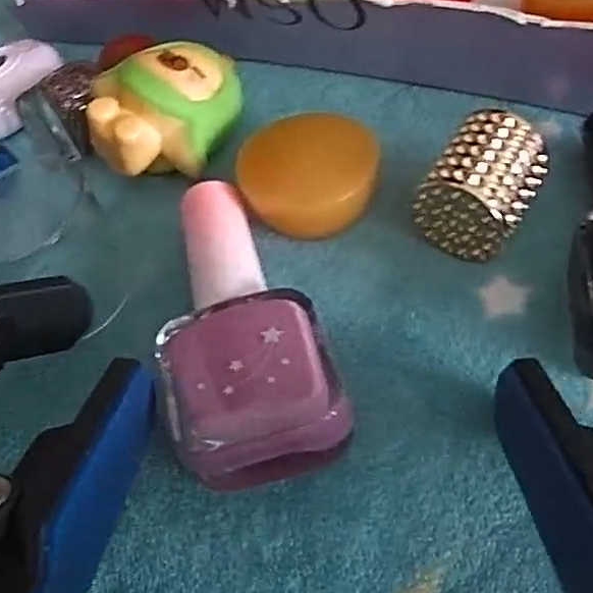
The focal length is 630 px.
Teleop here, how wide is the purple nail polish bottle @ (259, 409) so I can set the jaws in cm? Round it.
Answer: 3 cm
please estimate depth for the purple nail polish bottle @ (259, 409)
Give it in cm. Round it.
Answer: 11 cm
